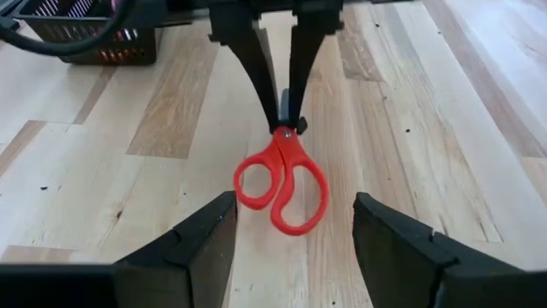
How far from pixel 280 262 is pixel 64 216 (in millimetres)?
139

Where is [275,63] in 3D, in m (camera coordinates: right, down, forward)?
(0.002, -0.093, 0.311)

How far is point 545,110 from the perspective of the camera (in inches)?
11.68

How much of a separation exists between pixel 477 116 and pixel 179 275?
0.311 m

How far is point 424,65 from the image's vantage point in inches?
12.98

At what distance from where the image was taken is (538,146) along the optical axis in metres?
0.264

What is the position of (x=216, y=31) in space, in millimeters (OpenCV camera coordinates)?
(-33, -70, 172)

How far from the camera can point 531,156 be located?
255 mm

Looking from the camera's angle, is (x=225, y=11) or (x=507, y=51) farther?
(x=507, y=51)

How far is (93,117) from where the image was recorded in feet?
0.799

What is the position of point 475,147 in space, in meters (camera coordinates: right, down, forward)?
(0.167, -0.005, 0.257)

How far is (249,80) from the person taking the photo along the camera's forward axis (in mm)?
289

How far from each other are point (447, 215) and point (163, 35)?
31.8 cm

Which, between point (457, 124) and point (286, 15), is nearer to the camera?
point (457, 124)

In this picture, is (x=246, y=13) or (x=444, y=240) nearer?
(x=444, y=240)

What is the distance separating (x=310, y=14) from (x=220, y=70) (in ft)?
0.481

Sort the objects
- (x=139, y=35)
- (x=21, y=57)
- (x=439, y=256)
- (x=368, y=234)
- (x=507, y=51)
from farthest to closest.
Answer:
(x=507, y=51), (x=21, y=57), (x=139, y=35), (x=368, y=234), (x=439, y=256)

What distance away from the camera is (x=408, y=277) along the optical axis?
0.070 m

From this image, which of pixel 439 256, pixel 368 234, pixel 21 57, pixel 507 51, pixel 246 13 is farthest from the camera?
pixel 507 51

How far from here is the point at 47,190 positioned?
0.650 feet

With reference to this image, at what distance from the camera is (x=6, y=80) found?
0.863 ft

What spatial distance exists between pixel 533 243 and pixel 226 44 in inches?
9.20

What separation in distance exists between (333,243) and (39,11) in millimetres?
307
